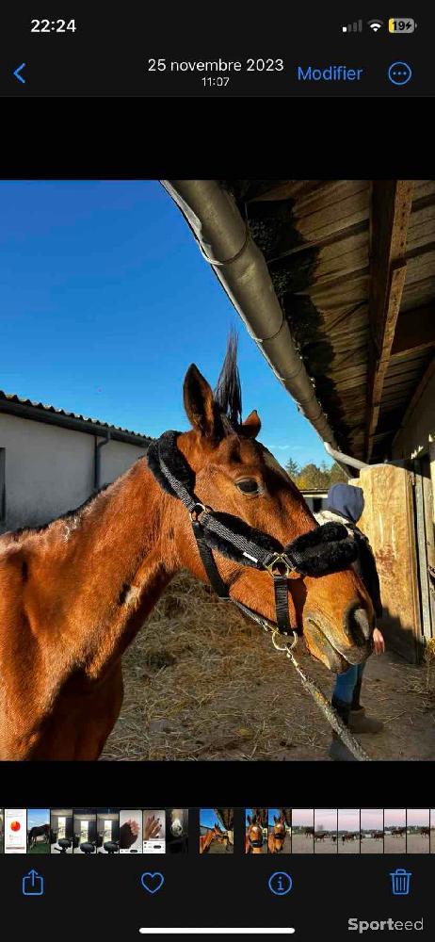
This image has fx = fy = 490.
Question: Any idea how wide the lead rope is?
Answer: 2.2 centimetres

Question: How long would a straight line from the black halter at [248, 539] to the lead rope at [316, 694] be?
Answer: 40.3 centimetres

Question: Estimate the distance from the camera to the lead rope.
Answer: 117.3 centimetres

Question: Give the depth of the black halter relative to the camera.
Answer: 120.4 centimetres

